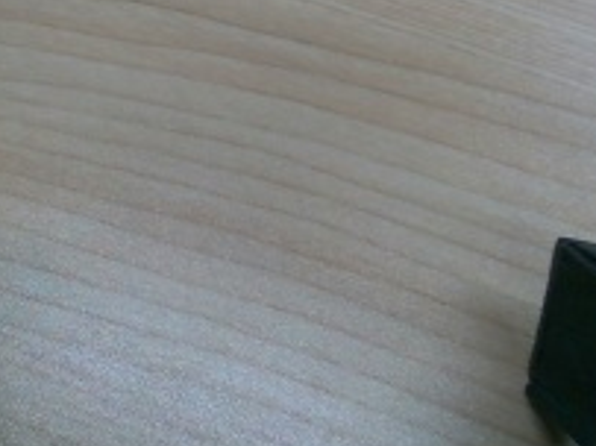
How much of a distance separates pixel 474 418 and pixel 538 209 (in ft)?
0.131

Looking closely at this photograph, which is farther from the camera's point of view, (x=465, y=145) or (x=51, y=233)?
(x=465, y=145)

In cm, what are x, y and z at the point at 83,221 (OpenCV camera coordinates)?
(-3.7, 0.0, 10.5)

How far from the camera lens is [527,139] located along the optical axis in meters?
0.127

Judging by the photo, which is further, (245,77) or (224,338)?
(245,77)

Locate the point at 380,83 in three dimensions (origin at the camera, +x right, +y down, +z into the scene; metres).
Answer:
(0.015, -0.027, 0.128)

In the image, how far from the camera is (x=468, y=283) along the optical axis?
111 millimetres

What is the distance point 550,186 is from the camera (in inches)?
4.83

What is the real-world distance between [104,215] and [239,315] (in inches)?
1.13

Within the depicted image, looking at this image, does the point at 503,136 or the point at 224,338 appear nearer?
the point at 224,338

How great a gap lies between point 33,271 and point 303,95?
0.060 m

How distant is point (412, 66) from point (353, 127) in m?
0.020

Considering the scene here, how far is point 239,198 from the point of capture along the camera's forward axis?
0.112m

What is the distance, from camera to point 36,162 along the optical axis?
4.27 inches

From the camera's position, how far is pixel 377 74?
0.129 meters

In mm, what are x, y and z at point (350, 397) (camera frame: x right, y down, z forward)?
(7, 26, 99)

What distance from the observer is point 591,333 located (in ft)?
0.267

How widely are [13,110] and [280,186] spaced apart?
0.052 m

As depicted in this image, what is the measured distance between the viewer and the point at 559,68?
5.38 inches

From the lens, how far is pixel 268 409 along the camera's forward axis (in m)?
0.096

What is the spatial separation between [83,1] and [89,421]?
0.086 m
